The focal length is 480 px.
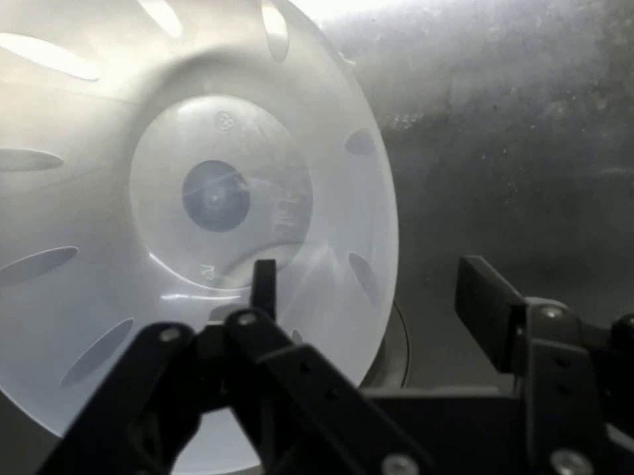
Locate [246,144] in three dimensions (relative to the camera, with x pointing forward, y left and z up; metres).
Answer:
(0.225, 0.033, 0.044)

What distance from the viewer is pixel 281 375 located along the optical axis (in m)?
0.090

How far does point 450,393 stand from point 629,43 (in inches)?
6.71

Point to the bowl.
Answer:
[98,204]

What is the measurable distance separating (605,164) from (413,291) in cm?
9.6

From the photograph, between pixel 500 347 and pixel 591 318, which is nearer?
pixel 500 347

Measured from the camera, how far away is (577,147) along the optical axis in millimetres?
206

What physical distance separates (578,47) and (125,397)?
20.5 centimetres

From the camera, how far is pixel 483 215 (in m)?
0.223

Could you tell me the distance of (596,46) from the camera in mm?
196

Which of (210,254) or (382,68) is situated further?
(210,254)

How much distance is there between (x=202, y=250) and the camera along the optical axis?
24.4 cm

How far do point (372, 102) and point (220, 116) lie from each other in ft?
0.232

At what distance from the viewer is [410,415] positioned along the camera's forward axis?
9.0 cm

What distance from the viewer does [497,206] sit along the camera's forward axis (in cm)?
22.0

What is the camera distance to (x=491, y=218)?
22.2 cm

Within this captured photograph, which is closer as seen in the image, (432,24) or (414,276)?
(432,24)

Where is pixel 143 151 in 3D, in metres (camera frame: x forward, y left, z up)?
(0.236, 0.087, 0.043)
